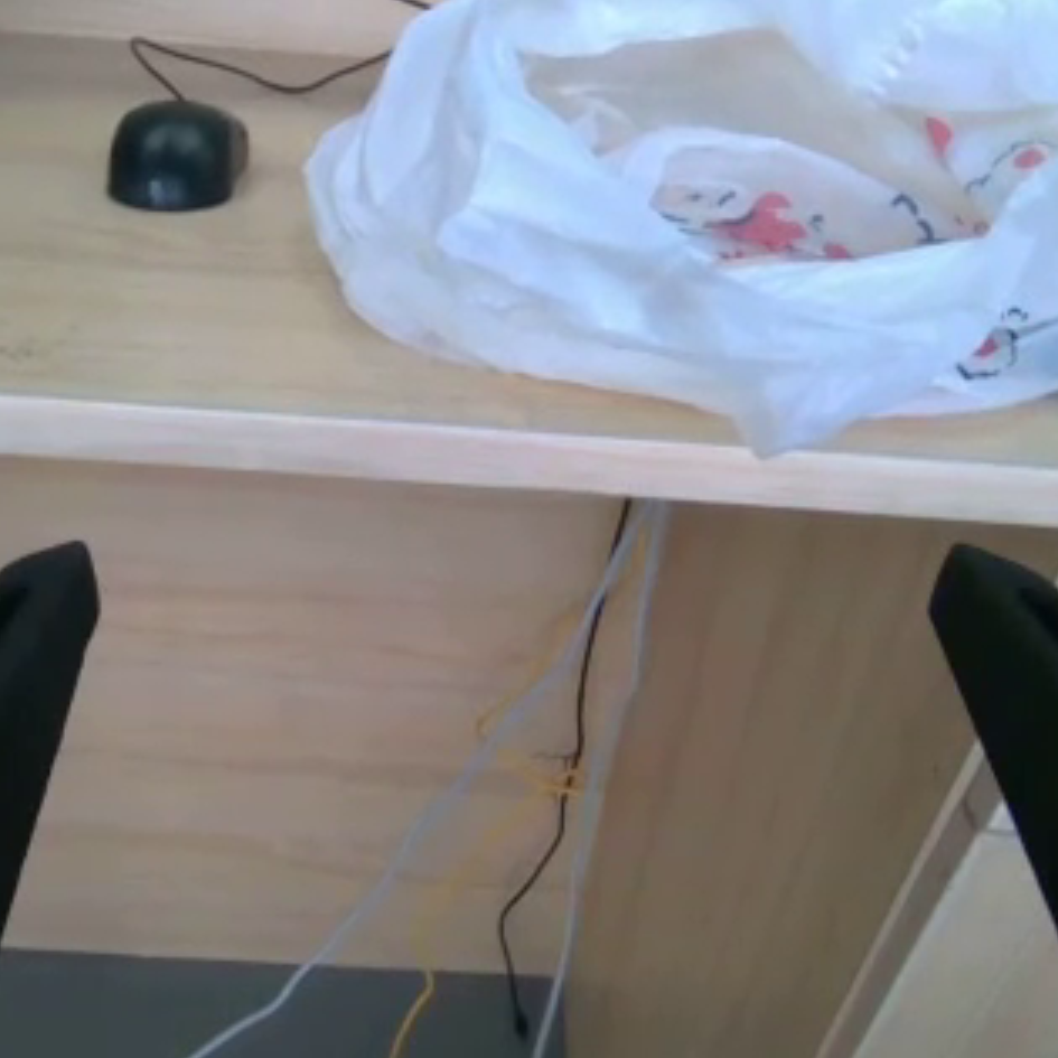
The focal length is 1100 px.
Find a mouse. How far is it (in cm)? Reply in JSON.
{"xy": [179, 152], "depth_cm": 43.8}
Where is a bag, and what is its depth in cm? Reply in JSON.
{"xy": [760, 209], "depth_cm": 46.2}
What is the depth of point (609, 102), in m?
0.469
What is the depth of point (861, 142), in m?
0.470
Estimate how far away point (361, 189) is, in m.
0.358
